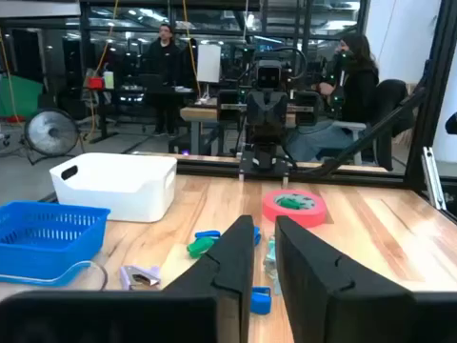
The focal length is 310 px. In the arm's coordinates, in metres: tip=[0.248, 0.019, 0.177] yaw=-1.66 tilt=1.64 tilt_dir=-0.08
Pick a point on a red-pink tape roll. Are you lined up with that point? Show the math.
Red-pink tape roll: at (309, 217)
Spot straight below the gripper: below the picture
Gap right in the picture: about 0.120 m
Gap up in the picture: about 0.390 m
Picture right, in the arm's axes = (cos(yaw), sin(yaw)) = (cos(-1.66), sin(-1.66)) = (-0.089, -0.996)
Picture up, in the arm's axes = (-sin(yaw), cos(yaw)) = (0.996, -0.089)
Move = gap right * picture right + gap up * picture up = 0.120 * (-0.089, -0.996) + 0.390 * (0.996, -0.089) = (0.378, -0.154) m
Target = tip + move = (0.248, 0.019) + (0.378, -0.154) = (0.626, -0.135) m
Length of the move = sqrt(0.378^2 + (-0.154)^2) = 0.408 m
Lined up (within 0.02 m)? 0.408 >= 0.02, so no
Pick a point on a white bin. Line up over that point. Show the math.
White bin: at (136, 191)
Spot straight below the gripper: below the picture
Gap right in the picture: about -0.171 m
Gap up in the picture: about 0.370 m
Picture right, in the arm's axes = (cos(yaw), sin(yaw)) = (cos(-1.66), sin(-1.66)) = (-0.089, -0.996)
Picture up, in the arm's axes = (-sin(yaw), cos(yaw)) = (0.996, -0.089)
Move = gap right * picture right + gap up * picture up = -0.171 * (-0.089, -0.996) + 0.370 * (0.996, -0.089) = (0.384, 0.137) m
Target = tip + move = (0.248, 0.019) + (0.384, 0.137) = (0.632, 0.156) m
Length of the move = sqrt(0.384^2 + 0.137^2) = 0.408 m
Lined up to begin with (within 0.02 m)? 0.408 >= 0.02, so no
